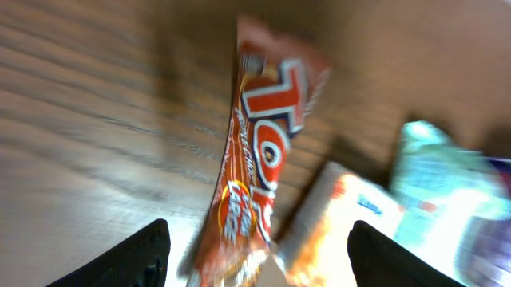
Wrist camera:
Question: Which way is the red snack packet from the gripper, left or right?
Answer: Right

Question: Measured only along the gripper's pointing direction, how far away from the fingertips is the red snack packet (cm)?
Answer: 5.1 centimetres

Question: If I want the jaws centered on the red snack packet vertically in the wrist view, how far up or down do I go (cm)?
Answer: Up: 5.1 centimetres

